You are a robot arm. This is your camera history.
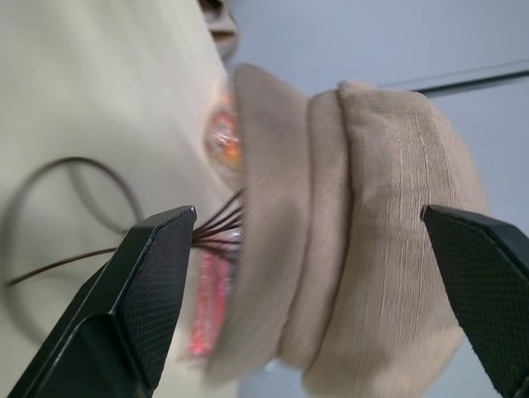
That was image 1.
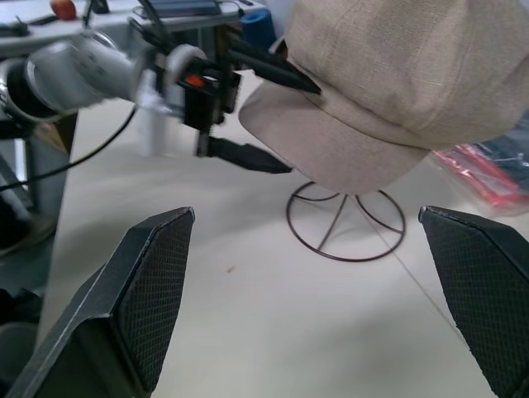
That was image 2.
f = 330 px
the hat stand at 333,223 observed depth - 0.423 meters.
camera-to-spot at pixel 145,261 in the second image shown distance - 0.066 meters.
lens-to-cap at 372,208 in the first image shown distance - 0.142 meters.
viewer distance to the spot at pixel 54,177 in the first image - 0.256 meters.
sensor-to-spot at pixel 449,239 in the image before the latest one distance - 0.091 meters.
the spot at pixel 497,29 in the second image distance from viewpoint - 0.226 meters.
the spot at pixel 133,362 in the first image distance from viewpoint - 0.066 meters.
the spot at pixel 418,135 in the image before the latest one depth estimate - 0.152 meters.
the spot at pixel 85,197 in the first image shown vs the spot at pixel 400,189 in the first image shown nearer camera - The spot at pixel 400,189 in the first image shown.
